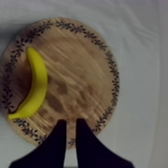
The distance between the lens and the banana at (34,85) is 0.320 m.
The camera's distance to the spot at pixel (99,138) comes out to 0.444 m.
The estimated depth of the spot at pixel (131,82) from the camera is 0.492 m.
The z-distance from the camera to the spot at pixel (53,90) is 0.373 m.
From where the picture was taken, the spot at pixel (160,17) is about 0.560 m away.
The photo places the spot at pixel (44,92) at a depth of 0.326 m.
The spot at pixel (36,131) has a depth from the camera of 0.348 m.
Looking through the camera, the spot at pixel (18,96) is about 0.329 m away.
